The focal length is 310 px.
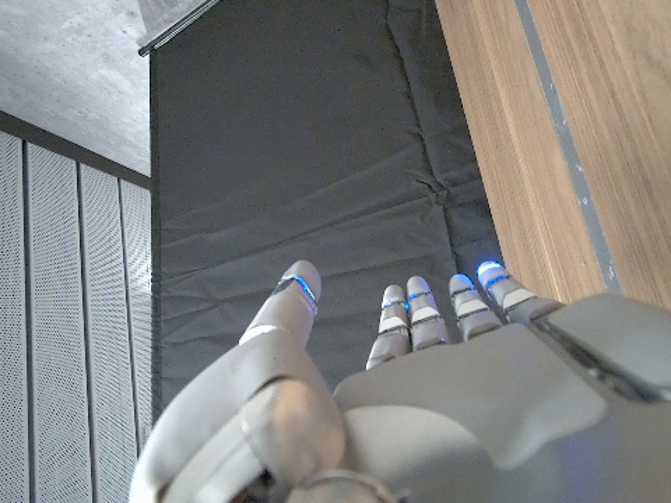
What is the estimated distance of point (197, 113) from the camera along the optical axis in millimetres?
930

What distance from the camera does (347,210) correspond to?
683mm

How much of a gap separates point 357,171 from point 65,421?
1364 mm

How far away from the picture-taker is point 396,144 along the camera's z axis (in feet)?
2.142

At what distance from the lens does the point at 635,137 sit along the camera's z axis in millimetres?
165

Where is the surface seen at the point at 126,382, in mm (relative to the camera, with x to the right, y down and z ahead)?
(-934, 543, 1411)

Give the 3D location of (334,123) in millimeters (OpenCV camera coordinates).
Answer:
(0, -270, 732)

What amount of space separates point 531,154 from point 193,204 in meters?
0.813

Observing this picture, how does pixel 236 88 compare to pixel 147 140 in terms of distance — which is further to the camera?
pixel 147 140

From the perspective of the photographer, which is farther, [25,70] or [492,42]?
[25,70]

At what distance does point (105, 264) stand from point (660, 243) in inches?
70.97

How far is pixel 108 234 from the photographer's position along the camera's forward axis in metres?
1.535

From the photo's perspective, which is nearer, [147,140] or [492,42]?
[492,42]

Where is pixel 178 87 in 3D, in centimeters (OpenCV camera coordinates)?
(-47.4, -45.5, 98.7)

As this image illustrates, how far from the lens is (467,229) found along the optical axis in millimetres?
569

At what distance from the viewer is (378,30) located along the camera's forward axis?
2.340 ft

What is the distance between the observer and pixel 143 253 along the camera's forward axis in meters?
1.679

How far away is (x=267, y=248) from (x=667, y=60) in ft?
2.278

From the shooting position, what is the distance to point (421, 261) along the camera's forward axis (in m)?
0.598

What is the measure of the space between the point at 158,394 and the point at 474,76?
0.908 m

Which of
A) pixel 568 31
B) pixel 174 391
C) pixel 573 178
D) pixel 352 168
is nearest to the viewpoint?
pixel 568 31

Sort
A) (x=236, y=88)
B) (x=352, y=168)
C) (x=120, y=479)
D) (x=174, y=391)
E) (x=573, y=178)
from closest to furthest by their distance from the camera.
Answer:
1. (x=573, y=178)
2. (x=352, y=168)
3. (x=174, y=391)
4. (x=236, y=88)
5. (x=120, y=479)

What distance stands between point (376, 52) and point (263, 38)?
353mm
